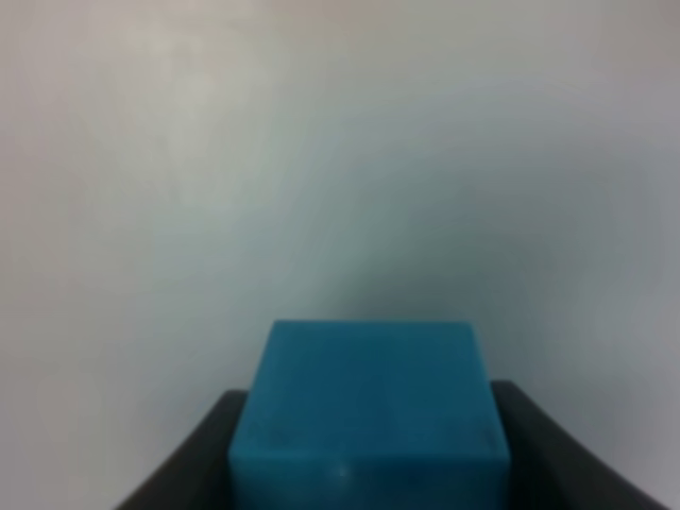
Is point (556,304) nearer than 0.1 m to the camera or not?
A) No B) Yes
A)
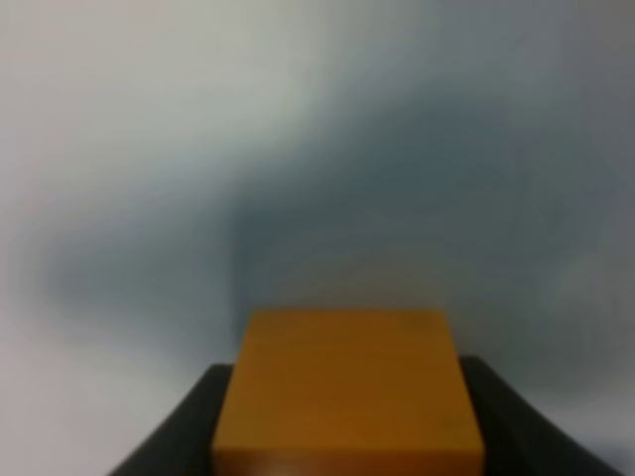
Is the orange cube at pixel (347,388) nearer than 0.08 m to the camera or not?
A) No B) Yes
A)
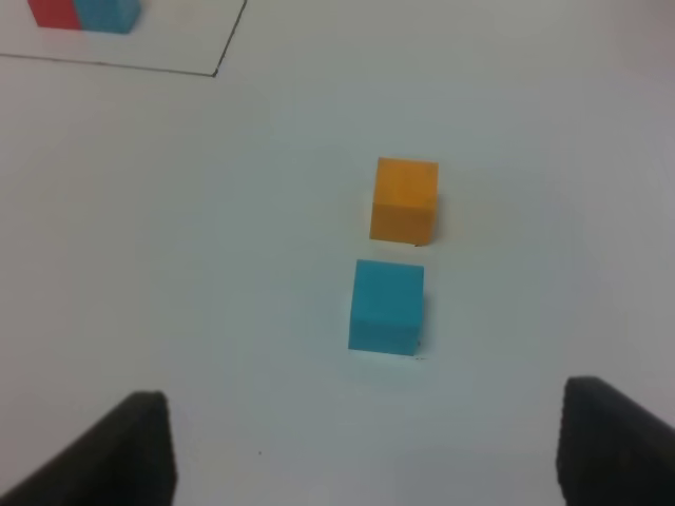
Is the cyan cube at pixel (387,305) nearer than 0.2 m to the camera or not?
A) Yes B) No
B)
